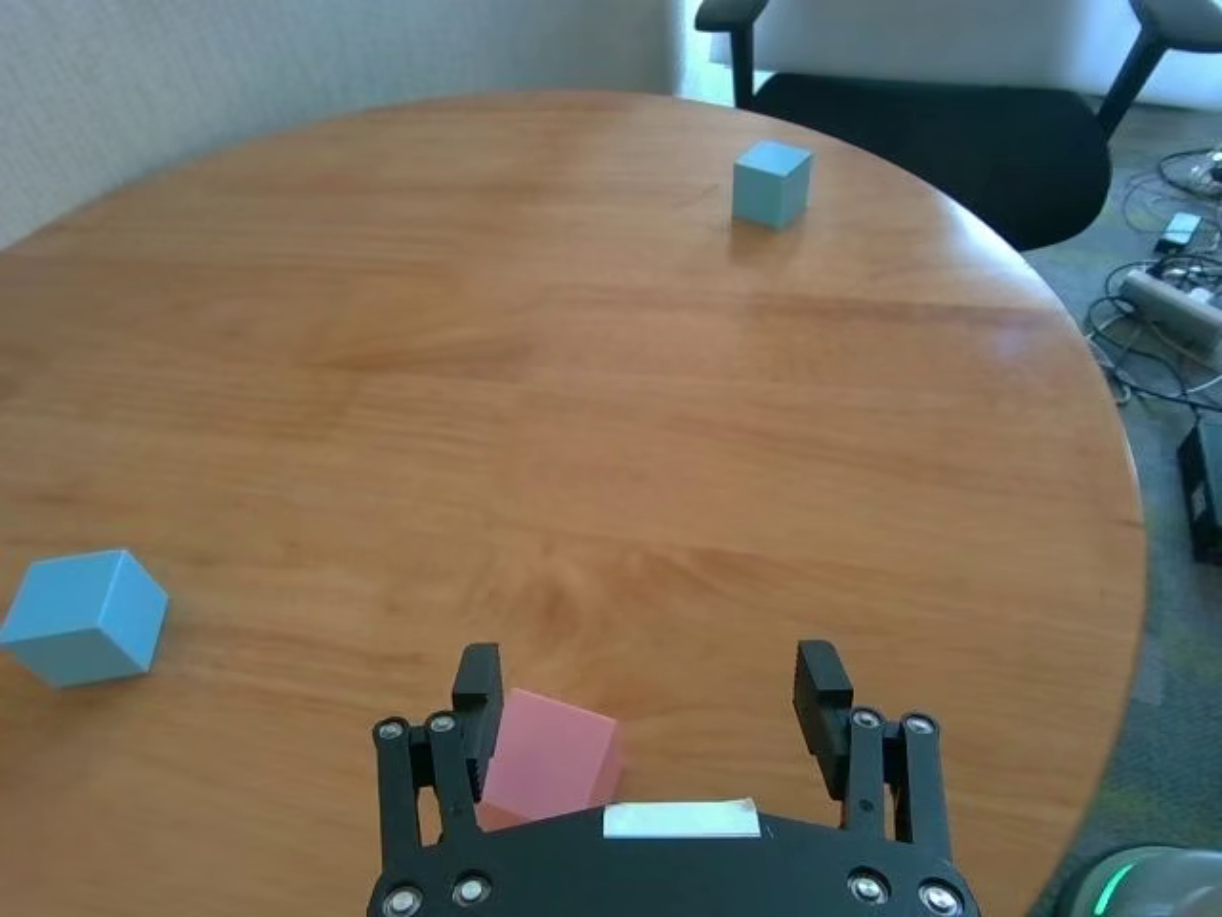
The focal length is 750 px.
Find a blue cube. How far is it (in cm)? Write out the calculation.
Location: (86, 612)
Edges: (74, 557), (92, 680)
Span in the image = sqrt((92 - 74)**2 + (680 - 557)**2) = 124 px
Physical span ~ 4.0 cm
Distance from the camera = focal length * physical span / span in the image = 750 * 4.0 / 124 = 24.2 cm
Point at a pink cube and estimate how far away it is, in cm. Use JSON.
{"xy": [558, 759], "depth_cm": 18.2}
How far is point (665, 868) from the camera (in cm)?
9.9
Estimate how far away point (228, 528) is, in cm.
28.6
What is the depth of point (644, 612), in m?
0.248
